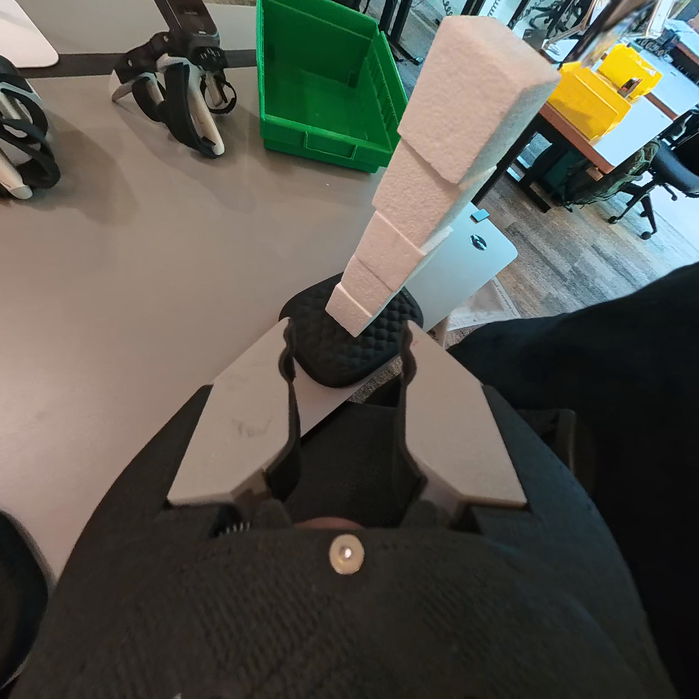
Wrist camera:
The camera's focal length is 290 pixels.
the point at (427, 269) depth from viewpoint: 45.8 cm
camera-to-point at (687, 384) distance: 15.4 cm
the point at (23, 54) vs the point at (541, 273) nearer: The point at (23, 54)
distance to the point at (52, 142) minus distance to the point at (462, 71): 20.9 cm
